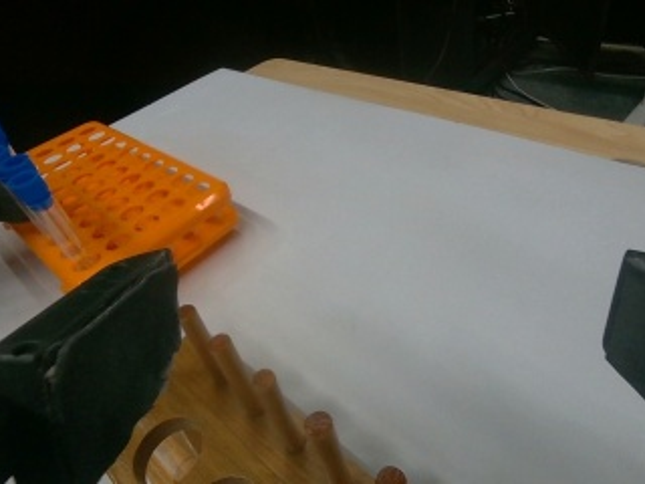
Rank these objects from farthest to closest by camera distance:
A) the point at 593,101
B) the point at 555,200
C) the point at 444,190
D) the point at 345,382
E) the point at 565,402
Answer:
the point at 593,101 → the point at 444,190 → the point at 555,200 → the point at 345,382 → the point at 565,402

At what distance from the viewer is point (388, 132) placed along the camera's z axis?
43.6 centimetres

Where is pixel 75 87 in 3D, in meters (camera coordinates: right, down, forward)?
(-0.526, -0.330, 0.960)

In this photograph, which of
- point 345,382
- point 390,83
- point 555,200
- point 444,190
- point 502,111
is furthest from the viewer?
point 390,83

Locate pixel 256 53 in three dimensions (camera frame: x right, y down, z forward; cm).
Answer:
(-21.4, -62.4, 145.8)

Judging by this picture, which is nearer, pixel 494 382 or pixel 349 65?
pixel 494 382

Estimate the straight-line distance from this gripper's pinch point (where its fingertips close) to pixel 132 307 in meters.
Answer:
0.06

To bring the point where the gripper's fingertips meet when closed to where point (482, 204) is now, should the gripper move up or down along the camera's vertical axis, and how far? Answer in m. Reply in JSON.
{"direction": "up", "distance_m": 0.035}

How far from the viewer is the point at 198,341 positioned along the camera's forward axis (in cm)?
21.4

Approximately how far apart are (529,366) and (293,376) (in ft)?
0.43

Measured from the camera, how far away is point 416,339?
0.835 ft

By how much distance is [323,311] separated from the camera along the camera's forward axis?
0.933 ft

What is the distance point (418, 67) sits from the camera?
1566mm

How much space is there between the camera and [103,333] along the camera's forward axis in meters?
0.07

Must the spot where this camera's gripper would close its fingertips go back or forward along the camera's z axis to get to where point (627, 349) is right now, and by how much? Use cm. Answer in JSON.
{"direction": "back", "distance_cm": 3.6}

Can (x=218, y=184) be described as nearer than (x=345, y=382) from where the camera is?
No

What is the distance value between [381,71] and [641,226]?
1.50 m

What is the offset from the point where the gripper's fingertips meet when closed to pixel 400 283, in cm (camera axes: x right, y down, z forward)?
(3.7, 2.1, 17.7)

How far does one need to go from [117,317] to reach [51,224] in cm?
23.4

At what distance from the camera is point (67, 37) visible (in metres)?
0.92

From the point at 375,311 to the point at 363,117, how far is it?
0.854 feet

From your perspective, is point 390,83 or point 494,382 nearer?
point 494,382

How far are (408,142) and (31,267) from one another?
1.142 feet

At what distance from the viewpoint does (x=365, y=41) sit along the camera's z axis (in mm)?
1601

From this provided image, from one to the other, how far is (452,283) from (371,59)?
5.037 ft

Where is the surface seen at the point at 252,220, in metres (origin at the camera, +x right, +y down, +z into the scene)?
(-0.057, -0.018, 0.370)

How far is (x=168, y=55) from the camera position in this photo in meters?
1.15
